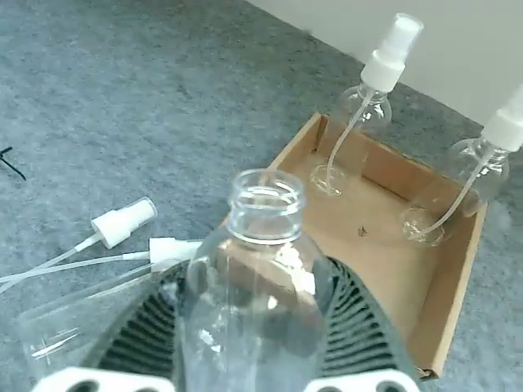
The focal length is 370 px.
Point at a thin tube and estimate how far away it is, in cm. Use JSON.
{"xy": [368, 97], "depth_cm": 24.7}
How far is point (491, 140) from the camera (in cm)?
22.3
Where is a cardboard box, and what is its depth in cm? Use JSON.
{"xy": [417, 279], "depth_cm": 28.4}
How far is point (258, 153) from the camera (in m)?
0.336
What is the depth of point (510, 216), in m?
0.340
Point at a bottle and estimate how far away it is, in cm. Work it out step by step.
Position in the image: (258, 290)
Edges: (185, 280), (333, 280)
Size in pixels = 333 - 185 = 148 px
Real size ≈ 4.2 cm
Distance from the camera = focal length × real size / size in pixels = 370 × 4.2 / 148 = 10.5 cm
